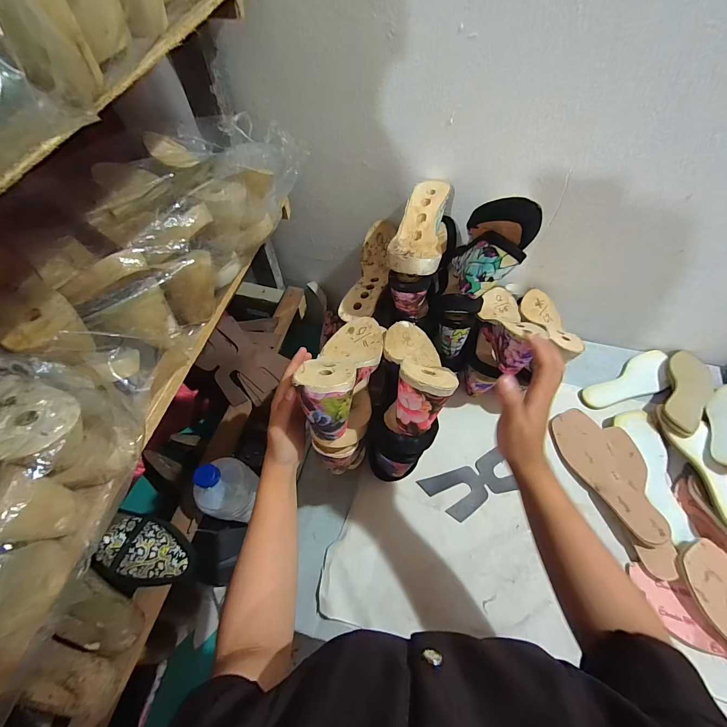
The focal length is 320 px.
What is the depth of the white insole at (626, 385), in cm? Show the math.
Endpoints: (580, 392), (666, 369)
Real size ≈ 19.7 cm
Size in the image = √((666 - 580)² + (392 - 369)²) = 89 px
Depth = focal length × real size / size in the image = 320 × 19.7 / 89 = 70.8 cm
